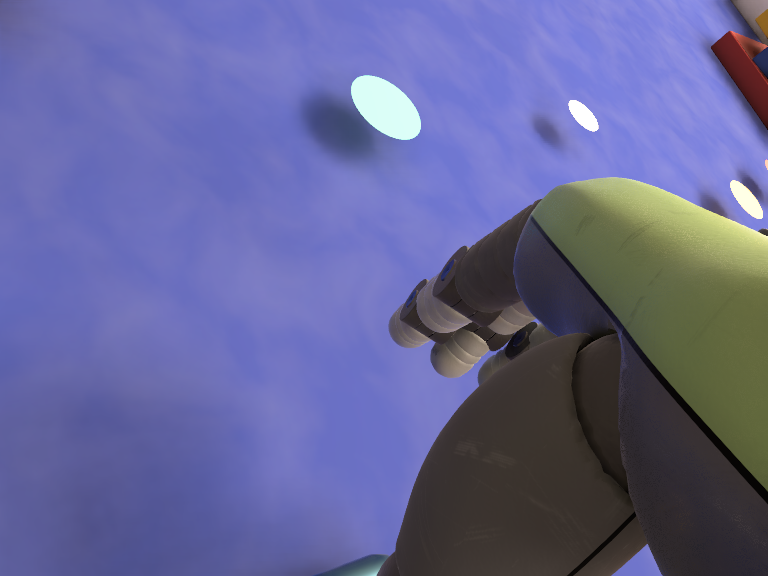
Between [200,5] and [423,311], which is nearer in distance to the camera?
[423,311]

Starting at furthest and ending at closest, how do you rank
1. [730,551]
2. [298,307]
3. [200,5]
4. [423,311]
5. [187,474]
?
[200,5]
[298,307]
[187,474]
[423,311]
[730,551]

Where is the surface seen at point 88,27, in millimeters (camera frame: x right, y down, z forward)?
(-131, -116, 309)

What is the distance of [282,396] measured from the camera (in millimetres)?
266

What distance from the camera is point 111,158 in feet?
0.917

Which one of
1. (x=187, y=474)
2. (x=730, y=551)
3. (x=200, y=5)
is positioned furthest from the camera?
(x=200, y=5)

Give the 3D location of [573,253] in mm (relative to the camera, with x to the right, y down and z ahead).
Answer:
(30, -5, 109)

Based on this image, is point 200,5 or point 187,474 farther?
point 200,5

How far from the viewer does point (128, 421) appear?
0.753 feet

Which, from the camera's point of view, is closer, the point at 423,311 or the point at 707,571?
the point at 707,571

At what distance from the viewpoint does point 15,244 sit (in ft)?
0.786

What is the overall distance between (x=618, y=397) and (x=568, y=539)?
0.064ft

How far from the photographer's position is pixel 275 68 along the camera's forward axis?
366mm

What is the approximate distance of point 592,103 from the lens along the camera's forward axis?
56.5 centimetres

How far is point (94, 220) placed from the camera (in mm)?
261

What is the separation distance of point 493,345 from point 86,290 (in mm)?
143

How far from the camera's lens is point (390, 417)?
28.9cm

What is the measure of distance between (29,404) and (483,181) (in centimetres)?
28.3

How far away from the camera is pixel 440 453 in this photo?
0.099m

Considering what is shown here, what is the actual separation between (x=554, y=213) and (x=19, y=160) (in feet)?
0.701

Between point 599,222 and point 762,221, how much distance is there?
61.6 centimetres

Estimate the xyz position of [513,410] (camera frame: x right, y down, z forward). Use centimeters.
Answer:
(1.7, 1.6, 9.0)

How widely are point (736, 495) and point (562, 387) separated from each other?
29mm
